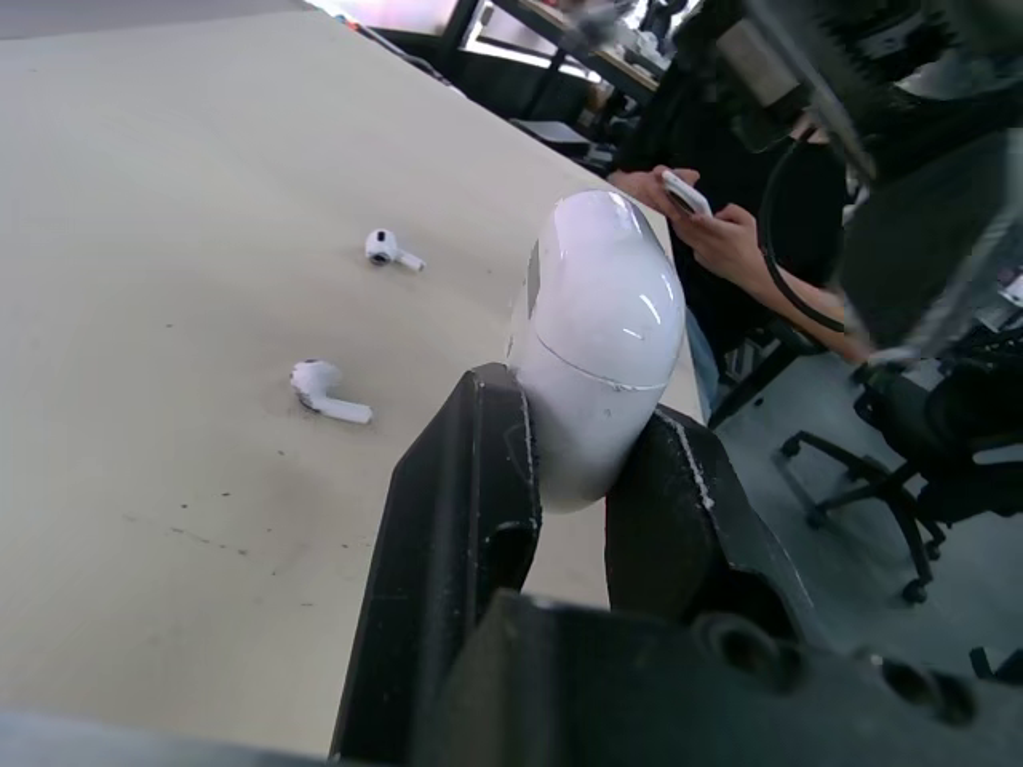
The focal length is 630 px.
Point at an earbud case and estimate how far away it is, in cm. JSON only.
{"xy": [595, 342], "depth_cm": 7.5}
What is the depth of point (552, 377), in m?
0.08
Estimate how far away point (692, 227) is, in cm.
80.5
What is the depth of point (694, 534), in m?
0.06
